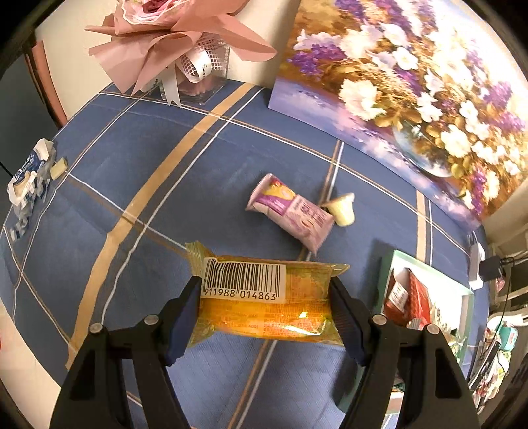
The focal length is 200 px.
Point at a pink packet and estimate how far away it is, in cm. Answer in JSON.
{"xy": [290, 210], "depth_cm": 22.6}
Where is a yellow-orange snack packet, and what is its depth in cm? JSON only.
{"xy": [286, 304], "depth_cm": 9.8}
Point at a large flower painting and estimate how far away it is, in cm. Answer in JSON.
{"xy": [350, 64], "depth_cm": 22.5}
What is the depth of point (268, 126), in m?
0.326
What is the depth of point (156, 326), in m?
0.064
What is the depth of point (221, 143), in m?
0.296
